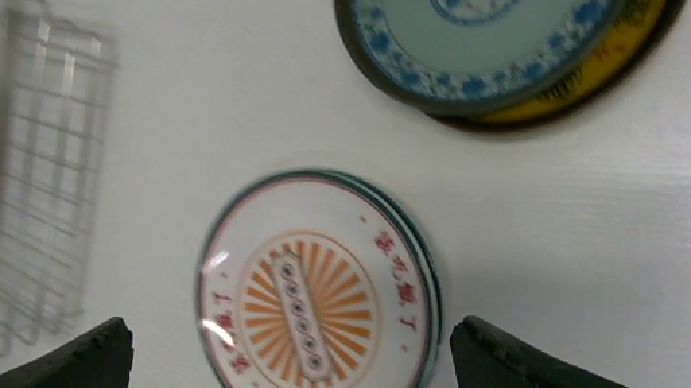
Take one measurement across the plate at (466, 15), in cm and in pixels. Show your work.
Actual span ≈ 13.8 cm
Opposite edges: (337, 16), (613, 16)
Span in pixels = 613 - 337 = 276 px
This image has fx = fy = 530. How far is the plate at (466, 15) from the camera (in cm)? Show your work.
Depth = focal length · actual span / span in pixels = 530 · 13.8 / 276 = 26.5 cm
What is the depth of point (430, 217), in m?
0.316
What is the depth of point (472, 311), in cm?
30.6
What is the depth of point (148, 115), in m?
0.446
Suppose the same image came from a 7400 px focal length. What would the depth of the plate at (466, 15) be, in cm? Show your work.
Depth = focal length · actual span / span in pixels = 7400 · 13.8 / 276 = 370.0 cm
